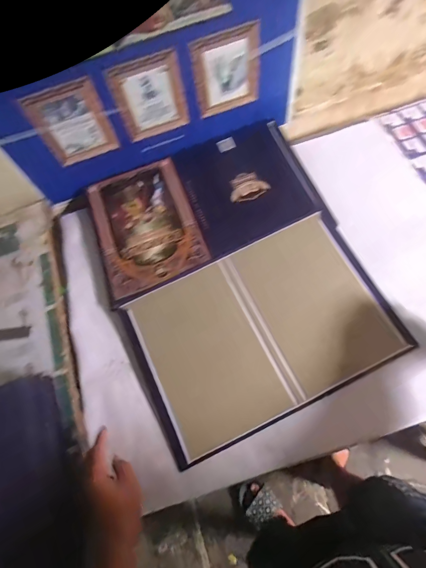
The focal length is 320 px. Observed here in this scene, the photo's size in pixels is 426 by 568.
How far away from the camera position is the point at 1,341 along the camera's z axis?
0.58 meters

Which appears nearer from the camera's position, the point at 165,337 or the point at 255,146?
the point at 165,337

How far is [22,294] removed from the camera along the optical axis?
0.60 m

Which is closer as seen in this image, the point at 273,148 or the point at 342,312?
the point at 342,312

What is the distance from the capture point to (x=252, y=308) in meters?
0.57

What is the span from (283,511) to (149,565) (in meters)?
0.49

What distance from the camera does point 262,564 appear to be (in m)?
0.57

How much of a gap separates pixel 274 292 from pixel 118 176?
1.408ft

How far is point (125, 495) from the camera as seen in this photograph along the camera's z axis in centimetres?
40.3

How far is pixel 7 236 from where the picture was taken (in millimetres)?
651

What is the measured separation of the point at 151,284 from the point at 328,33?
57.9cm

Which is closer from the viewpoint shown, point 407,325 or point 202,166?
point 407,325

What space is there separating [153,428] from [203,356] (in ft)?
0.54

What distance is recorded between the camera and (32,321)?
22.98 inches

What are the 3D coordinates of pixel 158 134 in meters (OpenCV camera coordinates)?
(-0.113, -0.309, 0.661)

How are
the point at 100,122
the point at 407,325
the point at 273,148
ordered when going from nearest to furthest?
1. the point at 407,325
2. the point at 100,122
3. the point at 273,148

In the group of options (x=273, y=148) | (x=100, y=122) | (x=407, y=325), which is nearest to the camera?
(x=407, y=325)

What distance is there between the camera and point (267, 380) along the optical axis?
63.6cm

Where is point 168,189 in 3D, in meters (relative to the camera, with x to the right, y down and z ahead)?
(-0.094, -0.200, 0.675)

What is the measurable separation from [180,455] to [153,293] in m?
0.28

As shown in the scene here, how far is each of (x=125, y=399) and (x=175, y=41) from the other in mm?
610

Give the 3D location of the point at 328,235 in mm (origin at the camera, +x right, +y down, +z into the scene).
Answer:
(216, -91, 598)

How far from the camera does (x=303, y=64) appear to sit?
0.64 metres
